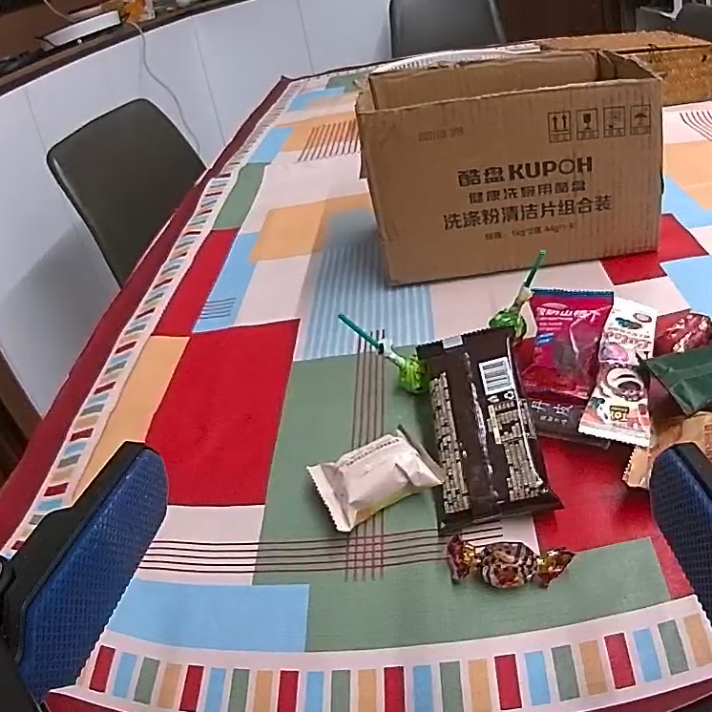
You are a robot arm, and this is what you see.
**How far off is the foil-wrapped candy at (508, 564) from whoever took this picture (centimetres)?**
The foil-wrapped candy at (508, 564) sits about 24.5 centimetres away.

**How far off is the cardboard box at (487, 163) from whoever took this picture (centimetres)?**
The cardboard box at (487, 163) sits about 42.4 centimetres away.

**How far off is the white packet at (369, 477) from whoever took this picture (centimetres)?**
The white packet at (369, 477) sits about 29.1 centimetres away.

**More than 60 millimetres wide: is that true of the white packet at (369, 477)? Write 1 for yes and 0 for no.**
0

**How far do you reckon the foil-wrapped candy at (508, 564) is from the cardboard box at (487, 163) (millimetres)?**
281 millimetres

